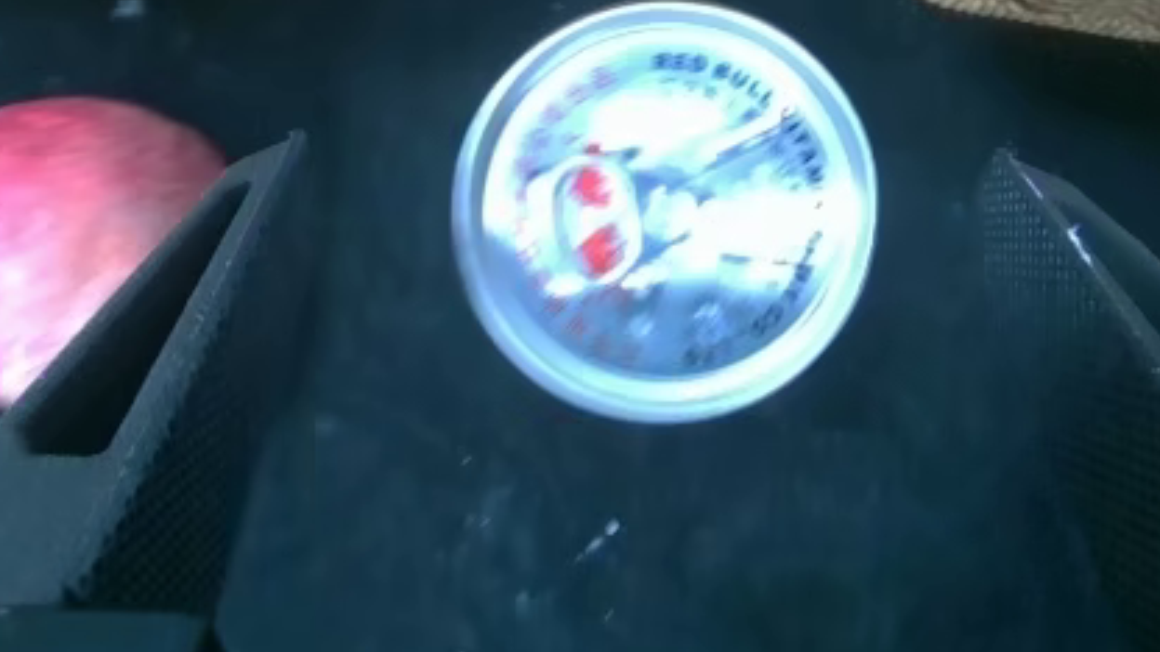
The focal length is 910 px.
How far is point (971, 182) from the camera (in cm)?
21.0
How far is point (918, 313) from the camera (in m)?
0.214
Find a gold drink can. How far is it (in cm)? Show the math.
Location: (665, 213)
Opposite edges: (453, 213), (874, 213)
Apparent size = 874 − 453 = 421 px
Real size ≈ 6.0 cm
Depth = focal length × real size ÷ apparent size = 910 × 6.0 ÷ 421 = 13.0 cm
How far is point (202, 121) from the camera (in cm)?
22.7
